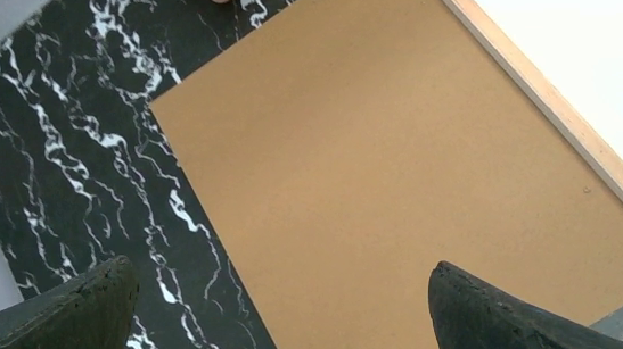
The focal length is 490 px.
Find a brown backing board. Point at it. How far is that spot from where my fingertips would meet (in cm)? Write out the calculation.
Where the fingertips would meet: pixel (280, 267), depth: about 14.9 cm
Brown backing board: pixel (376, 160), depth: about 45.1 cm
Forward = object depth - fingertip depth = 45.1 - 14.9 = 30.2 cm
Right of the fingertips: about 8.3 cm
Down from the fingertips: about -6.1 cm
Distance = sqrt(forward^2 + right^2 + down^2) = sqrt(30.2^2 + 8.3^2 + (-6.1)^2) = 31.9 cm
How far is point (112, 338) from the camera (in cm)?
12.9
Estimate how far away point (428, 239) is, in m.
0.42
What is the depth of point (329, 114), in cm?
47.4
